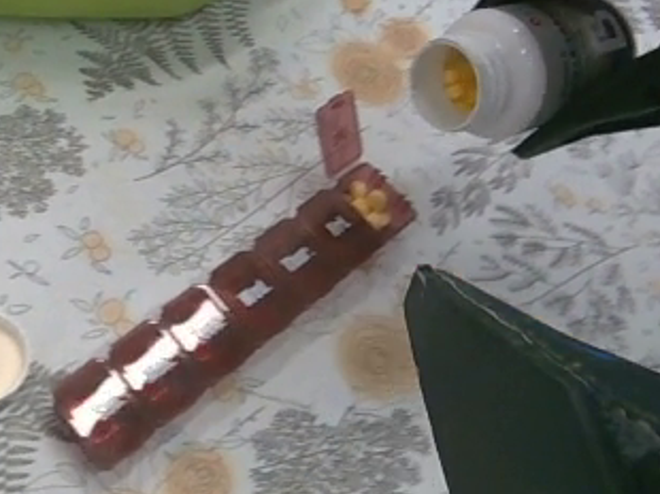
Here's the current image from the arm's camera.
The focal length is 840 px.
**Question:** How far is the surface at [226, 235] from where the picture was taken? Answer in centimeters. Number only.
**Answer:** 40.9

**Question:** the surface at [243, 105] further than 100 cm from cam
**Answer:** no

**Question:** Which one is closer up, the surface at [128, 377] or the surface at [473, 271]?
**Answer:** surface at [128, 377]

